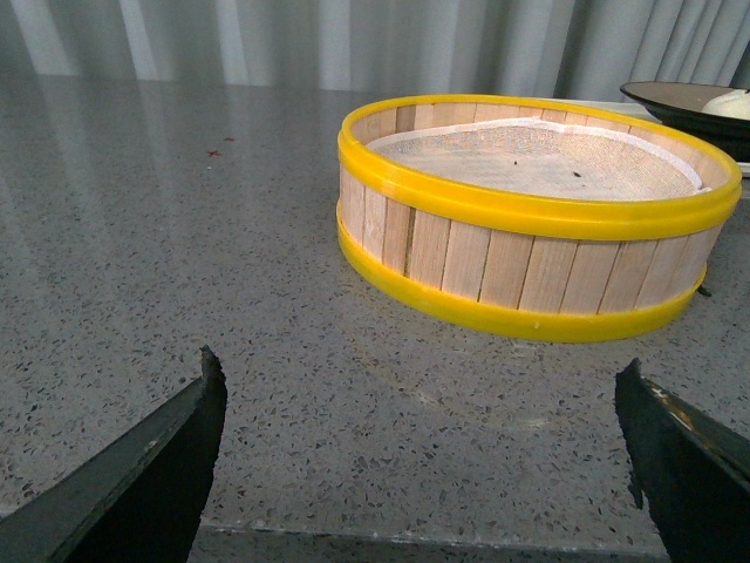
the yellow-rimmed steamer basket at (517, 264) left-right relation to gripper: Right.
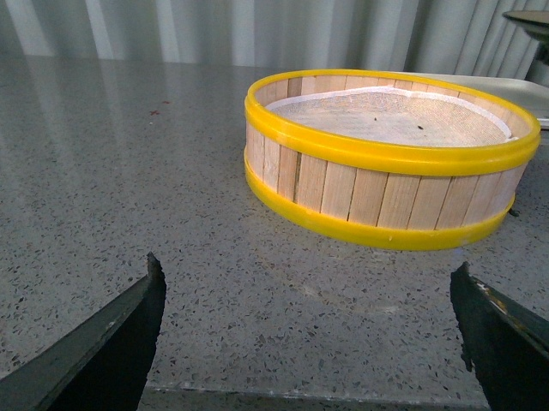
the yellow-rimmed steamer basket at (382, 194) left-right relation to gripper: Right.
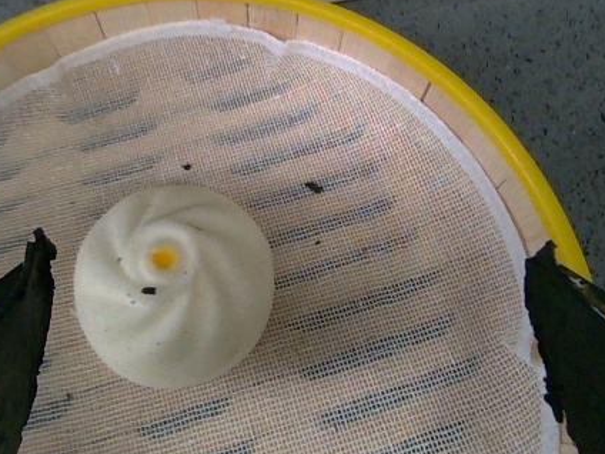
the yellow-rimmed steamer basket at (373, 424) left-right relation to gripper: Right.
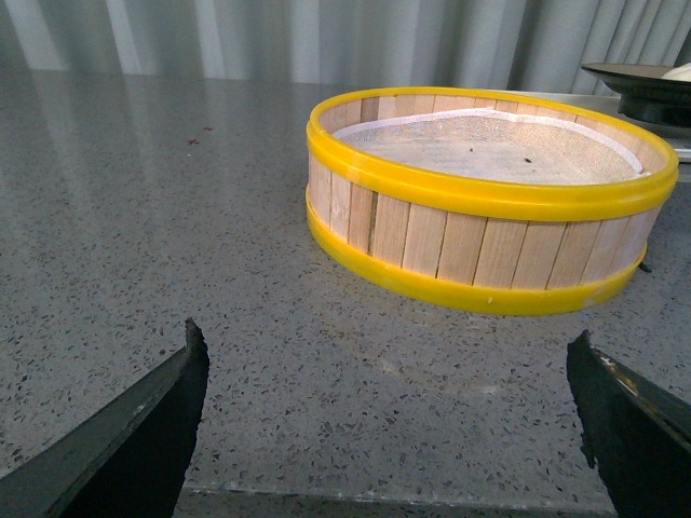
the yellow-rimmed steamer basket at (483, 245) left-right relation to gripper: Right.
